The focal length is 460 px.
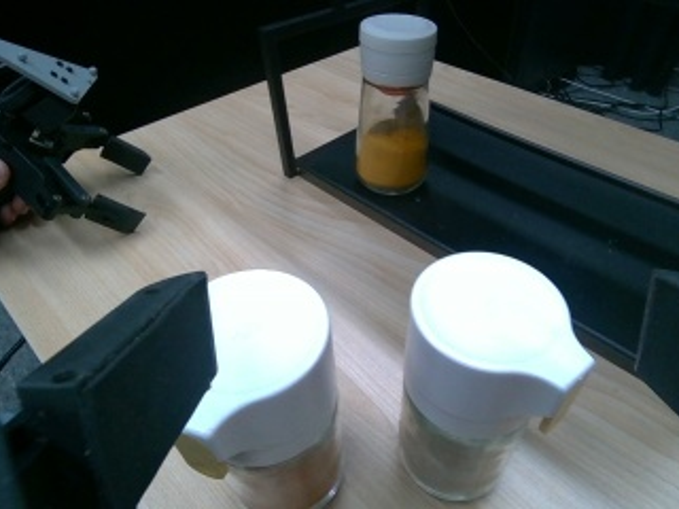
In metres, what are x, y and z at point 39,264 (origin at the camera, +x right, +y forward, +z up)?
(-0.241, 0.390, -0.008)

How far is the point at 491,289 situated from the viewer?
17.4 cm

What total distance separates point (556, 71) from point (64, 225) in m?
2.081

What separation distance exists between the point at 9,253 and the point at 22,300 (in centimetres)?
6.4

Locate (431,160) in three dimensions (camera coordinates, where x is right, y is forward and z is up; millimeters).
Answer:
(93, 454, 94)

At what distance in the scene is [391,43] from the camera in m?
0.320

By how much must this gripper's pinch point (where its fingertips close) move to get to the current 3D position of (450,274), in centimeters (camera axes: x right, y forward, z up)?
(2.6, 6.9, 0.1)

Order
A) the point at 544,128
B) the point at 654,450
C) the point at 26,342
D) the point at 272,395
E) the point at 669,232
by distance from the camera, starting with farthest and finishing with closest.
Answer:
the point at 26,342 > the point at 544,128 > the point at 669,232 > the point at 654,450 > the point at 272,395

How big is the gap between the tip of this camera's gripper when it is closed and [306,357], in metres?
0.061

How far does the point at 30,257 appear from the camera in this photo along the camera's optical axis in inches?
15.61

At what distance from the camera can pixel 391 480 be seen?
24.9 centimetres

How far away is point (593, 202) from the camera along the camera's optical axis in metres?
0.395

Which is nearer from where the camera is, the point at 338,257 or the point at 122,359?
the point at 122,359

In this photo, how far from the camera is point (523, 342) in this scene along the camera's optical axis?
0.508 feet

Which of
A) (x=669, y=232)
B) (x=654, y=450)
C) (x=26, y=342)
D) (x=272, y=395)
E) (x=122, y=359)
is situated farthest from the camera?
(x=26, y=342)

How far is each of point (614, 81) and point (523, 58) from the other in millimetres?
713

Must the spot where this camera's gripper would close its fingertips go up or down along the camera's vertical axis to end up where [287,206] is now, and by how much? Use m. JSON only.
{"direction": "up", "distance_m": 0.053}

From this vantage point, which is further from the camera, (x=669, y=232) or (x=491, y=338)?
(x=669, y=232)

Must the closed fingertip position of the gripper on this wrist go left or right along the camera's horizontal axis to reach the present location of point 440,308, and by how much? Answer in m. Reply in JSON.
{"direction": "right", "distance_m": 0.019}

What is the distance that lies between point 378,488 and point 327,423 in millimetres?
88

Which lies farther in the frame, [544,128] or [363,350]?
[544,128]

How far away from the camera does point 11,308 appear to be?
0.357 m

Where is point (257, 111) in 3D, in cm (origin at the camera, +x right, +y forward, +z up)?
(-9.9, 57.2, 17.5)

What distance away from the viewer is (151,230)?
1.366 feet

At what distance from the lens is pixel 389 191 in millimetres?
403

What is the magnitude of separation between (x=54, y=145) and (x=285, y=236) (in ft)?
0.663

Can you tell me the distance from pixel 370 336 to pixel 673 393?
0.814 feet
